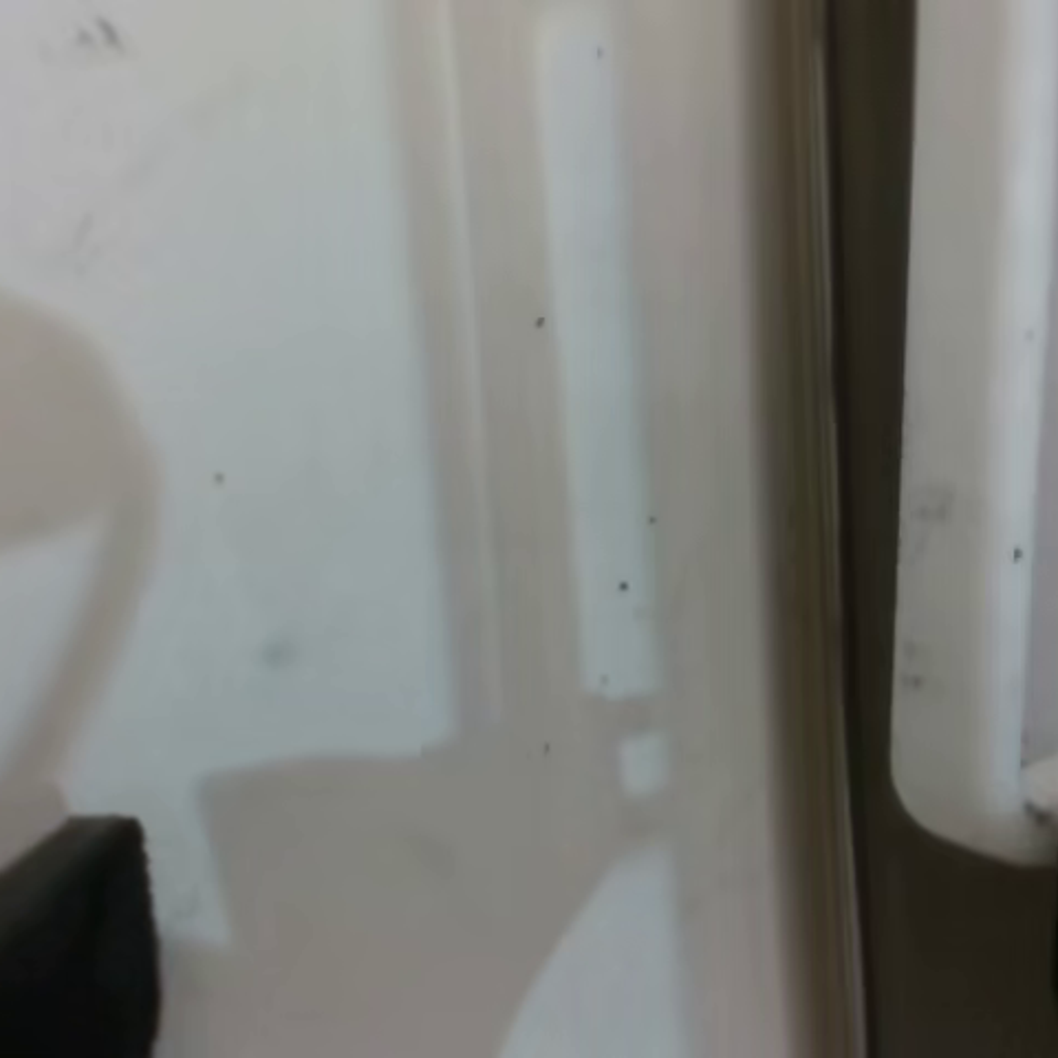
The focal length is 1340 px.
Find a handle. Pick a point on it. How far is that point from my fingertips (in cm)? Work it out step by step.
Where the fingertips would meet: at (594, 865), depth ≈ 12.0 cm
Handle: at (970, 441), depth ≈ 11.7 cm
Forward = object depth - fingertip depth = 11.7 - 12.0 = -0.3 cm
Right of the fingertips ≈ 3.2 cm
Down from the fingertips ≈ -3.8 cm
Straight-line distance = √(forward² + right² + down²) = √((-0.3)² + 3.2² + (-3.8)²) = 5.0 cm
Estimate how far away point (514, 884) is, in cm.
17.0
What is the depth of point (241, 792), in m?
0.147
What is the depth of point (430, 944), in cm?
16.3
